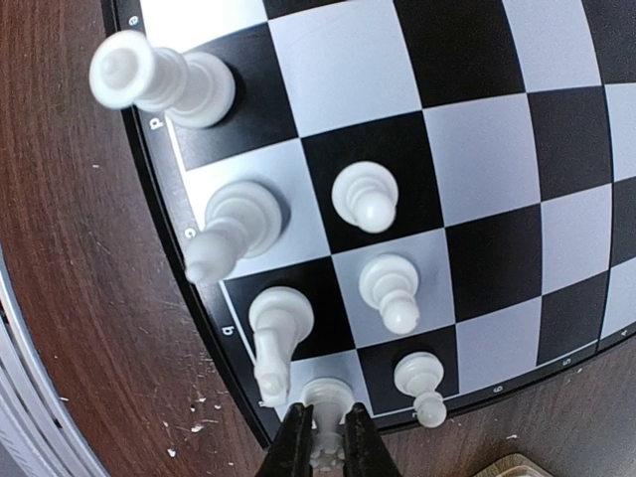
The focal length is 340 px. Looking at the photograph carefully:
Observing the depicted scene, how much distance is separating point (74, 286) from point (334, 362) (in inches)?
4.28

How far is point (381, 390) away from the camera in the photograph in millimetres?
103

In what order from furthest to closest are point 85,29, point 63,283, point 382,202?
point 63,283 > point 85,29 > point 382,202

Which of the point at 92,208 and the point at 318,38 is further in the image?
the point at 92,208

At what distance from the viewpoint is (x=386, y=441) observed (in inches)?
5.24

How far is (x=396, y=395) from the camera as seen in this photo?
4.09 inches

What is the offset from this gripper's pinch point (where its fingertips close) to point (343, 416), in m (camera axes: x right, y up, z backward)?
(0.005, -0.001, -0.001)

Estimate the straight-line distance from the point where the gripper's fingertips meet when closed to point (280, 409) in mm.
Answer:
22

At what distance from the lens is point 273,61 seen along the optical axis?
0.244ft

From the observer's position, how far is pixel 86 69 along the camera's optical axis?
0.288ft

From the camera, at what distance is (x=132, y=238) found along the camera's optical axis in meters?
0.106

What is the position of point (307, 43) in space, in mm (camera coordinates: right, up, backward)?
(-4, 47, -73)

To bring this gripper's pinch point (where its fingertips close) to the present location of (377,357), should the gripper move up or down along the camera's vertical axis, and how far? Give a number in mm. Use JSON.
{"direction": "up", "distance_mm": 17}

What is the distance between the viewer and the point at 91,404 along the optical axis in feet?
0.438

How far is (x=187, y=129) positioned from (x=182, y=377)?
99mm

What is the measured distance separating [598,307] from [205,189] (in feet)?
0.457

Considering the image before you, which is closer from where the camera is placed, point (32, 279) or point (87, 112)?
point (87, 112)

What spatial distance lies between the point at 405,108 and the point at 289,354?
0.065 metres

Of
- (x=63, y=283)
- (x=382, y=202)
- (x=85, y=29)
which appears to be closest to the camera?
(x=382, y=202)

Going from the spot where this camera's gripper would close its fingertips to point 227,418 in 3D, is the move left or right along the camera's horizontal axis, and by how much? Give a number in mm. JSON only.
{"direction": "left", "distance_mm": 44}

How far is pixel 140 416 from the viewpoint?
13.3 cm

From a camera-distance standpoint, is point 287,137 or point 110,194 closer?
point 287,137

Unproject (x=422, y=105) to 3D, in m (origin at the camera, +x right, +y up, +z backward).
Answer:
(0.025, 0.032, -0.077)

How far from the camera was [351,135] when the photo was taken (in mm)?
80

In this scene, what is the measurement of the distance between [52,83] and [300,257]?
114mm

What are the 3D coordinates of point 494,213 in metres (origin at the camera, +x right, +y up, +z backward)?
(0.047, 0.006, -0.085)

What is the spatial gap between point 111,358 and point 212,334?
0.069m
